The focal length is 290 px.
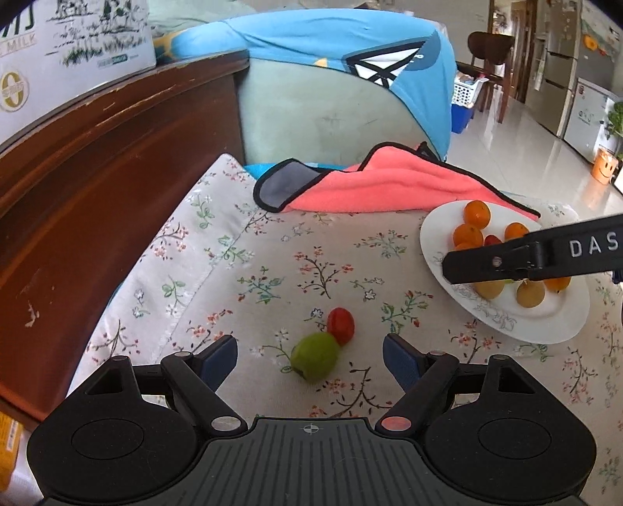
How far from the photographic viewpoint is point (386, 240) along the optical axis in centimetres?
29.0

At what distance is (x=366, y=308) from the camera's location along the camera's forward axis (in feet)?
0.740

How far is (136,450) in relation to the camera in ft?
0.150

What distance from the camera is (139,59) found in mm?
223

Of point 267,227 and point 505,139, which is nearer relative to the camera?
point 267,227

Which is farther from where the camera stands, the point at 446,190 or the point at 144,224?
the point at 446,190

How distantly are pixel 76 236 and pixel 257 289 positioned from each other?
0.515 feet

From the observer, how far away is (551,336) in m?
0.179

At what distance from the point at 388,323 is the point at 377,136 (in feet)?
0.955

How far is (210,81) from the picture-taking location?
0.932 feet

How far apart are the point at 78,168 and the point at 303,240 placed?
216 millimetres

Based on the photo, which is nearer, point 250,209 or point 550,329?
point 550,329

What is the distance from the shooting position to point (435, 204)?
1.065ft

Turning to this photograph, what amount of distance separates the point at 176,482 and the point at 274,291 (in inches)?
7.91

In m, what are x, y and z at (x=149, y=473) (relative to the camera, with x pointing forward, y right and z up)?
(0.040, -0.033, -0.041)

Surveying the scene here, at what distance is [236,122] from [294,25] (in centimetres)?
16.9

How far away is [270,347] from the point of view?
0.666 feet

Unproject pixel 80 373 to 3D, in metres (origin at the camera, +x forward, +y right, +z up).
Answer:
(0.151, -0.168, -0.076)

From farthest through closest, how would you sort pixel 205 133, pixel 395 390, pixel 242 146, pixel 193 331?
pixel 242 146
pixel 205 133
pixel 193 331
pixel 395 390

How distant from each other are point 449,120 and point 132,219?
1.371ft

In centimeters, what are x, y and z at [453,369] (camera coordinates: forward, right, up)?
(8.3, 4.6, -3.3)

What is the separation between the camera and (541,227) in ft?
0.932

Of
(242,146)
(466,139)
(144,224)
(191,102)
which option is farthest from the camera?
(466,139)
